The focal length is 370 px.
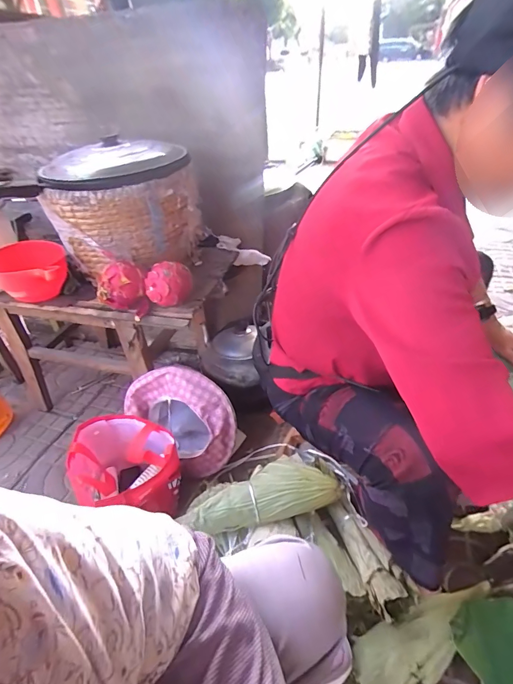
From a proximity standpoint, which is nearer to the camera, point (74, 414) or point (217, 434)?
point (217, 434)

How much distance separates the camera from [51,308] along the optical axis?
2.728 ft

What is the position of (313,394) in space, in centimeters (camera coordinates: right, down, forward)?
(10.6, 9.9, 68.1)

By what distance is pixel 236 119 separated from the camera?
3.522ft

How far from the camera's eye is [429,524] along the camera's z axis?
0.482 m

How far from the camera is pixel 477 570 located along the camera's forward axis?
0.708m

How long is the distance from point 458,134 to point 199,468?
0.823 meters

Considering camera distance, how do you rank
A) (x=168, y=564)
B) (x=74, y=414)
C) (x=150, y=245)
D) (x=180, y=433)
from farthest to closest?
(x=74, y=414), (x=180, y=433), (x=150, y=245), (x=168, y=564)

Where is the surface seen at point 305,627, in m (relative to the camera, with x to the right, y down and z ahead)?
(0.042, 0.244, 0.311)

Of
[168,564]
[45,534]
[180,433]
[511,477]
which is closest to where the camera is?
[45,534]

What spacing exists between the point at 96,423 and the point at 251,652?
0.679 metres

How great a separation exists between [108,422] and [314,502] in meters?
0.499

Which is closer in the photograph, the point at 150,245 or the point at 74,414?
the point at 150,245

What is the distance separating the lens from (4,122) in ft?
3.806

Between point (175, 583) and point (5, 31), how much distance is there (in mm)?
1530

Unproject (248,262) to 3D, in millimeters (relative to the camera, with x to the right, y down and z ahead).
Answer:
(-24, -232, 1078)

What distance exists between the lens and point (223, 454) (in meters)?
0.890

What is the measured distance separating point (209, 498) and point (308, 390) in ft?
1.044

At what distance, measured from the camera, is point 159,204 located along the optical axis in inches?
30.76

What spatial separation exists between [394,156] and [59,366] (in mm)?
1268

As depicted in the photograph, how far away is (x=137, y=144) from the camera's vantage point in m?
0.803

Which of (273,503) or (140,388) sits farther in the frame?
(140,388)

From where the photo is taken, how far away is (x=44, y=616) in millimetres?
160
